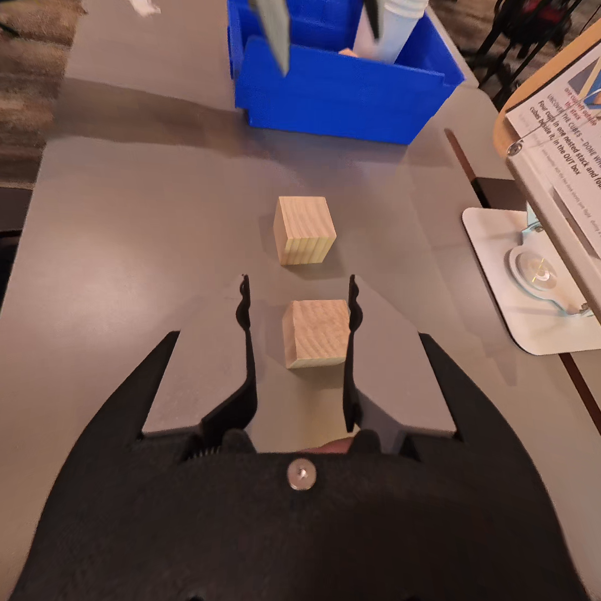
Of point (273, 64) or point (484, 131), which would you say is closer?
point (273, 64)

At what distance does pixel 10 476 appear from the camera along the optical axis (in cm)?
17.2

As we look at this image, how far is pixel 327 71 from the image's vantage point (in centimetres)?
29.6

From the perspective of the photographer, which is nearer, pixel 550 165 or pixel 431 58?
pixel 550 165

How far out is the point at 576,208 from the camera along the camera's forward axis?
0.23 m

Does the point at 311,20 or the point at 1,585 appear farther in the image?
the point at 311,20

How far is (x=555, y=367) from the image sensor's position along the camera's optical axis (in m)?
0.31

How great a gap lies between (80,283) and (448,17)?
452.1cm

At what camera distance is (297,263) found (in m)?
0.29

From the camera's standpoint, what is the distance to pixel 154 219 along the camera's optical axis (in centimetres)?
27.0

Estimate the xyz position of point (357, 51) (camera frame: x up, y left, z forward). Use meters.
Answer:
(0.394, -0.089, 0.399)

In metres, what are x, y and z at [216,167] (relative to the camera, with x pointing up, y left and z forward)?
(0.167, 0.106, 0.316)

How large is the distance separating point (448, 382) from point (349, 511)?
47 millimetres

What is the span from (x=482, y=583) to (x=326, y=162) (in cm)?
40.5

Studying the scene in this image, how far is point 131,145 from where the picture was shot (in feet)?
0.98

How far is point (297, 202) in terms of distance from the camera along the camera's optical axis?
256 millimetres

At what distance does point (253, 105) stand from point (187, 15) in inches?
11.06

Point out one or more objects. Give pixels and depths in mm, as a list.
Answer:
- blue plastic bin [325,97]: 327 mm
